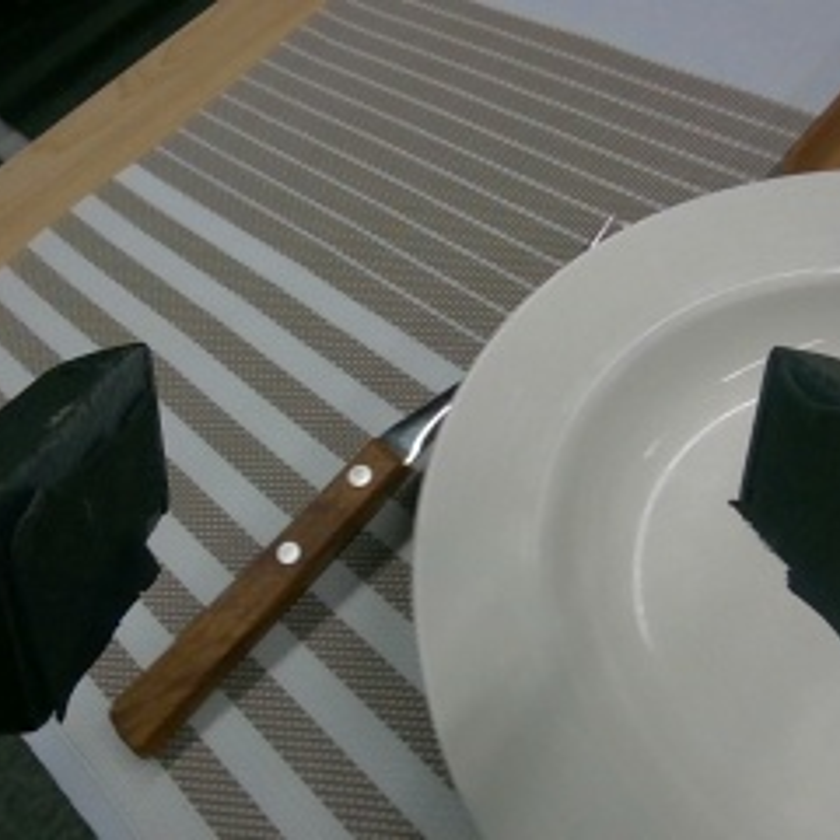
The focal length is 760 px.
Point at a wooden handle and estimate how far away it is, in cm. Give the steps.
Location: (166, 691)
Edges: (124, 740), (393, 456)
Span in the image = sqrt((393 - 124)^2 + (740 - 456)^2) = 391 px
Real span ≈ 9.7 cm
Distance = focal length * real span / span in the image = 760 * 9.7 / 391 = 18.9 cm
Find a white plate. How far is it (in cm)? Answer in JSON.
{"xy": [659, 708], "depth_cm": 16.9}
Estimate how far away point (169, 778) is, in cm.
18.8
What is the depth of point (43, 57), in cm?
161.8
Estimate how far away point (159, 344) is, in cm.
26.6
